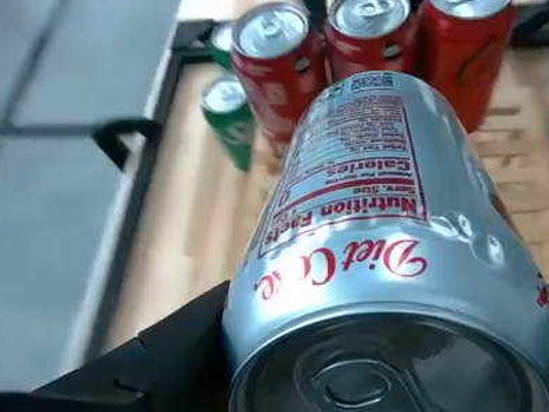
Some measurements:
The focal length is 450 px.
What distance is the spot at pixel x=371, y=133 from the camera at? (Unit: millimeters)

97 mm

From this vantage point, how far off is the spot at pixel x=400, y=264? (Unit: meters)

0.065 m

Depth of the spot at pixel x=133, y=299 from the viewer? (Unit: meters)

0.564 m

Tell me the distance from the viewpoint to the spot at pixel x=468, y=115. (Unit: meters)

0.342 m

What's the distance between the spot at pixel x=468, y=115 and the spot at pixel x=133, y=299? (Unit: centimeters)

43.2 cm

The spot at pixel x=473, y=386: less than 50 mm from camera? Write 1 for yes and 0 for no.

0

